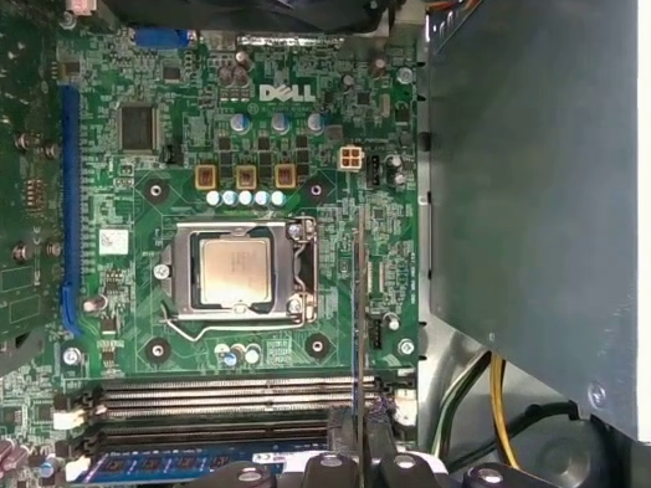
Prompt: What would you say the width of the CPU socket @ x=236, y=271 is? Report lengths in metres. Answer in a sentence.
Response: The span of the CPU socket @ x=236, y=271 from edge to edge is 0.046 metres.

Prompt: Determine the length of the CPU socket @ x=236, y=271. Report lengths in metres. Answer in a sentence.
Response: In the real world, the longest dimension of the CPU socket @ x=236, y=271 is about 0.067 metres.

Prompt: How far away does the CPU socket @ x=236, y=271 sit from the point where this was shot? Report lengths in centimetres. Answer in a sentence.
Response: The estimated depth of the CPU socket @ x=236, y=271 from the camera is 22.8 centimetres.

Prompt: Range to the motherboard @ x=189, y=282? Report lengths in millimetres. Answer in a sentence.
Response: The camera is separated from the motherboard @ x=189, y=282 by 227 millimetres.

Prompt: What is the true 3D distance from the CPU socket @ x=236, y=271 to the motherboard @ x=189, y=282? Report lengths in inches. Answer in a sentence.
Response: The CPU socket @ x=236, y=271 and the motherboard @ x=189, y=282 are 0.9 inches apart.

